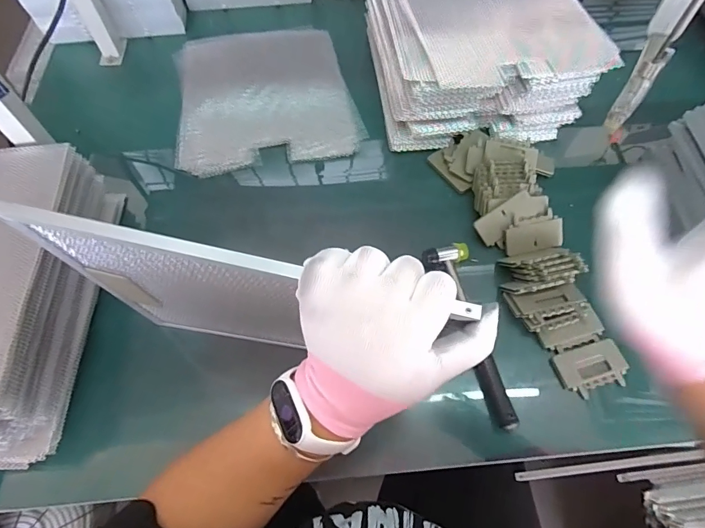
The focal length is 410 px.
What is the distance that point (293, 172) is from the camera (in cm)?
135.1

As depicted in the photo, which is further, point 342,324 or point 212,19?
point 212,19

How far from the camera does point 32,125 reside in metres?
0.53

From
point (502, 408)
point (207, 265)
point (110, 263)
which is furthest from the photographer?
point (207, 265)

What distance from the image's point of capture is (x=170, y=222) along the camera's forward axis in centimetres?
104.1

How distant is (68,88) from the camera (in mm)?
822

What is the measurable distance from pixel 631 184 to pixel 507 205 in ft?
1.24

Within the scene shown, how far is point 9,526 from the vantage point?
79.8 cm

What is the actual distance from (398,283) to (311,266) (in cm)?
5.3

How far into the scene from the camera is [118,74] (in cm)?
87.6

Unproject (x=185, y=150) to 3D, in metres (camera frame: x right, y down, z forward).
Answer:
(-0.266, -0.182, 0.661)

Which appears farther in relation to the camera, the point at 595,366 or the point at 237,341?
the point at 237,341

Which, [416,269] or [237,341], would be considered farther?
[237,341]

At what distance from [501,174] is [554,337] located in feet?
0.79

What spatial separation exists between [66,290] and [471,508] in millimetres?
579

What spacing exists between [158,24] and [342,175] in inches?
28.45

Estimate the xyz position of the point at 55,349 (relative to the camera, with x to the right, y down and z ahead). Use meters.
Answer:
(-0.336, 0.096, 0.469)

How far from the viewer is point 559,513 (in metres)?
1.04

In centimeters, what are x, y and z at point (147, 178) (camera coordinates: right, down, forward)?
(-50.3, -21.0, 101.6)

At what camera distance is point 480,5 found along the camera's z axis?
69.6 centimetres

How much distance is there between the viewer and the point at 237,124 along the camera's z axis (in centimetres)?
67.5

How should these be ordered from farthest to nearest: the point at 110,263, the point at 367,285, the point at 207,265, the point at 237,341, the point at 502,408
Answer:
the point at 237,341 > the point at 207,265 > the point at 502,408 > the point at 110,263 > the point at 367,285

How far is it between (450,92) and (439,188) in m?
0.15
